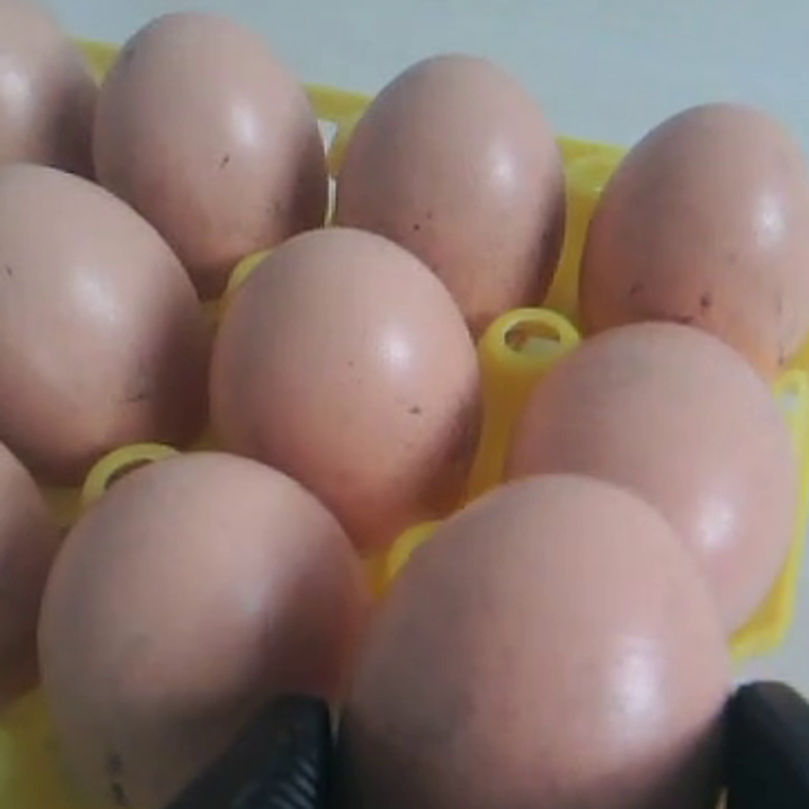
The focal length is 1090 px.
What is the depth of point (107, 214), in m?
0.168
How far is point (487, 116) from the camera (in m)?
0.183
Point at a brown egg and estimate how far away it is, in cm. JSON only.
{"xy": [530, 725], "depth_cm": 9.5}
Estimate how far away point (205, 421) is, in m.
0.182
